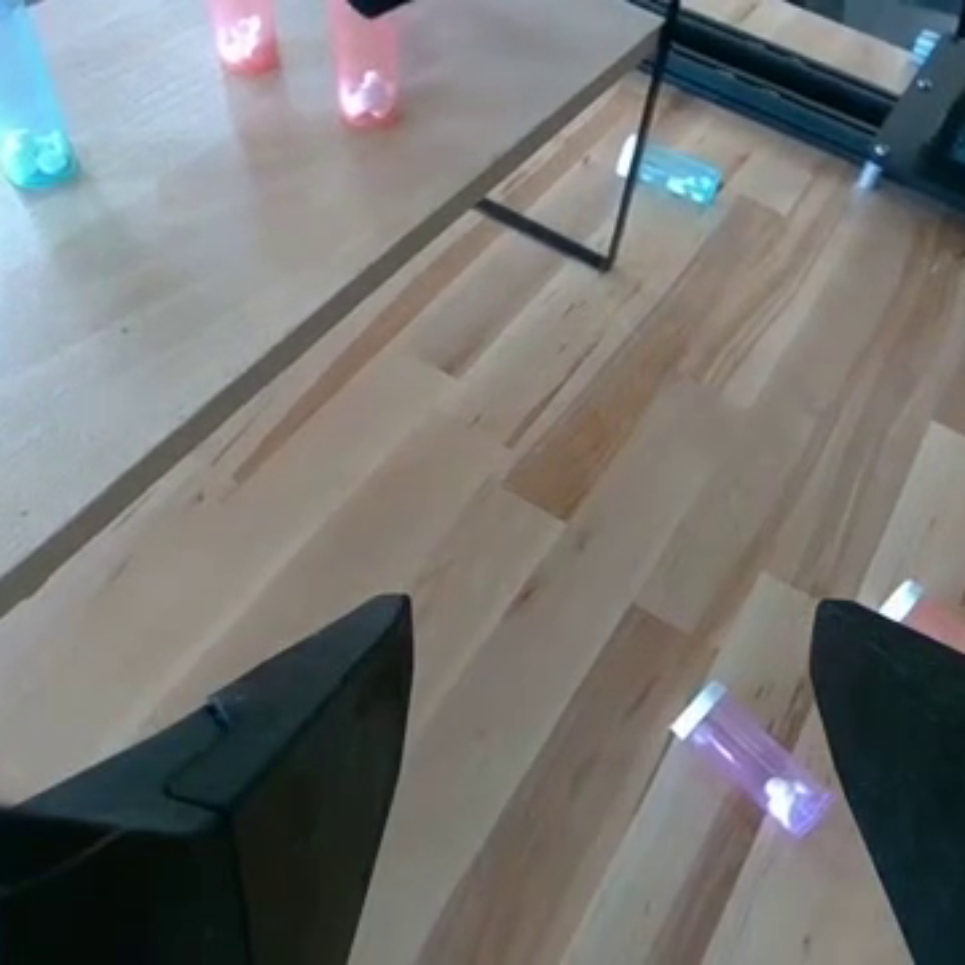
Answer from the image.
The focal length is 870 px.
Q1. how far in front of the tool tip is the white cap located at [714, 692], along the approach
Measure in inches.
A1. 7.8 in.

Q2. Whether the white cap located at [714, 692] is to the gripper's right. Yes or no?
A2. Yes.

